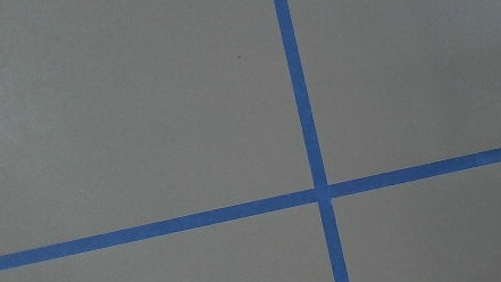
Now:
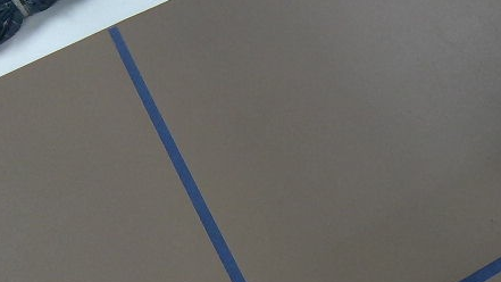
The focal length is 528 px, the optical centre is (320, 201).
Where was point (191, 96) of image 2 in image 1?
out of view
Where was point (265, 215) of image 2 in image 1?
[343, 9]
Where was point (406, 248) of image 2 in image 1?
[481, 91]
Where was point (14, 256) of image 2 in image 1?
out of view
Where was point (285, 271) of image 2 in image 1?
[348, 76]
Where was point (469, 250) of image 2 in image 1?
out of view
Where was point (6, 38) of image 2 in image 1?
out of view
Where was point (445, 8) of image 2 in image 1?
out of view
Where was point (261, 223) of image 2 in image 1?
[337, 17]
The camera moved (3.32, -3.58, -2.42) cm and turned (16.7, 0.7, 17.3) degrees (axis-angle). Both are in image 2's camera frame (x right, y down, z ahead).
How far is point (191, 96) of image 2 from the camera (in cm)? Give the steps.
Match in image 1: out of view, so can't triangulate
Estimated depth ≈ 50.2 cm
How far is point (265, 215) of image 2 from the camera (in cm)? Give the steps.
Match in image 1: (343, 9)
Lens distortion: small
Corrected for the turn = (343, 9) rotated by (-16.7, -0.7, -17.3) degrees = (303, 171)
Shift in y = 171 − 215 = -44 px
Pixels from centre = 171 − 201 = -30 px
Depth = (focal length × move down − pixels from centre × move ahead) ÷ shift = (528 × (-3.58) − (-30) × (-2.42)) ÷ (-44) = (-1890.24 − 72.6) ÷ (-44) = -1962.84 ÷ (-44) = 44.6 cm
